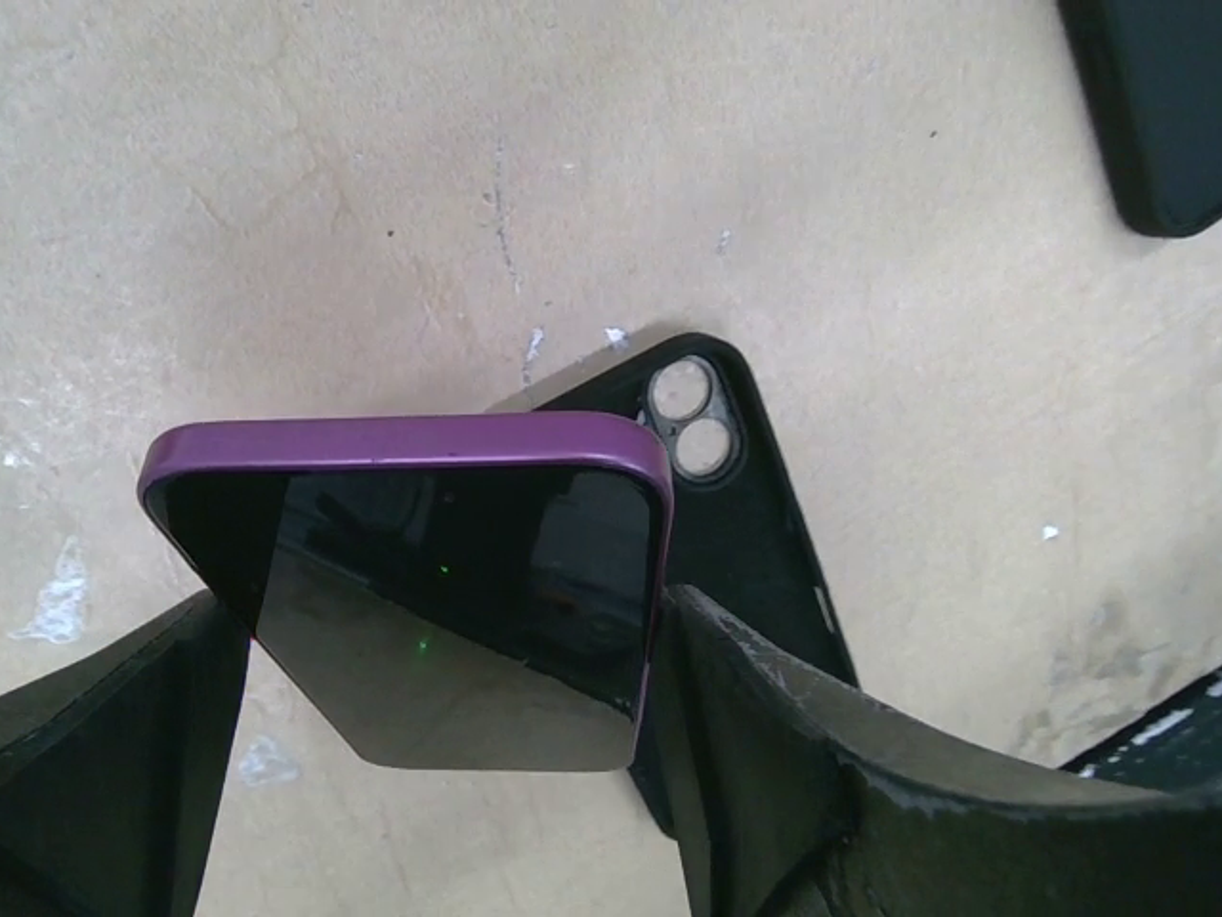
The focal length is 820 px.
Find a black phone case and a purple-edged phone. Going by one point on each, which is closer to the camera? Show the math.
Black phone case: pixel (737, 543), depth ≈ 23.3 cm
Purple-edged phone: pixel (430, 549), depth ≈ 11.3 cm
Comparison: 11.3 < 23.3
Answer: purple-edged phone
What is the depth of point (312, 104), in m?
0.18
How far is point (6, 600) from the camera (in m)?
0.20
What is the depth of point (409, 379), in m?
0.20
